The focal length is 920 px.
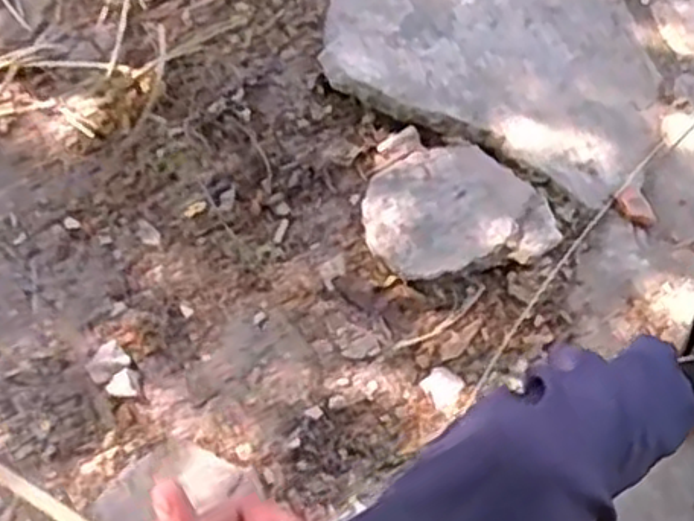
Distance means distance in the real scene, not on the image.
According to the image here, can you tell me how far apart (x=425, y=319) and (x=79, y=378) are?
1.312 feet

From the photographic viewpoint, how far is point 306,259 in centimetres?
112.3

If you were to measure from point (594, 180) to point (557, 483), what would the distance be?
2.340ft

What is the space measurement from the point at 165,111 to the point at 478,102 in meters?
0.42

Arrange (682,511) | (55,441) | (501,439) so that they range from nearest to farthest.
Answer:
(501,439) → (682,511) → (55,441)

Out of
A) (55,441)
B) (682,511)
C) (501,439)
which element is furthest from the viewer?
(55,441)

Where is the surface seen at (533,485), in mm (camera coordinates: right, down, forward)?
(100, 121, 483)

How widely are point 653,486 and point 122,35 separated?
98.2 cm

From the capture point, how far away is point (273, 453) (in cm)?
99.2

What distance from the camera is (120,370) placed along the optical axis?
1080 mm

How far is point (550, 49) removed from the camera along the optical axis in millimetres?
1262

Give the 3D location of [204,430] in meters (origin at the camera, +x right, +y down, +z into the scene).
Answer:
(-0.150, 0.184, 1.027)

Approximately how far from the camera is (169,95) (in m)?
1.32

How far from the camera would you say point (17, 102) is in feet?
4.58

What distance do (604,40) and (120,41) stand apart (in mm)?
692

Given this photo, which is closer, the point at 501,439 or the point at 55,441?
the point at 501,439

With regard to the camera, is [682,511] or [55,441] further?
[55,441]

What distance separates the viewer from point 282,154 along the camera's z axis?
120.6cm

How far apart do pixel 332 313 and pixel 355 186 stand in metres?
0.18

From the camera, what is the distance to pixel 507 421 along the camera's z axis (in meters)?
0.50

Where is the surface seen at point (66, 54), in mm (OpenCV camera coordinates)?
(-391, -292, 1403)

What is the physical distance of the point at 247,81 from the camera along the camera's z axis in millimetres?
1239
